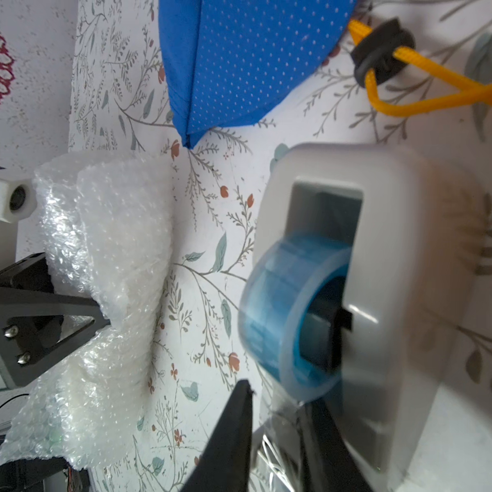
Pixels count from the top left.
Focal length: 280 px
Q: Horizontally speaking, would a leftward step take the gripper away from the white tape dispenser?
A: Yes
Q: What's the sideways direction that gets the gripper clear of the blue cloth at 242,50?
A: right
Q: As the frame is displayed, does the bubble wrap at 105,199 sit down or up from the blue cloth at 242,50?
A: down
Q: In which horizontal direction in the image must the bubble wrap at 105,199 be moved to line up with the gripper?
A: right
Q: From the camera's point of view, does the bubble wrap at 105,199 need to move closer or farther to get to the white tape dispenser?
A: closer
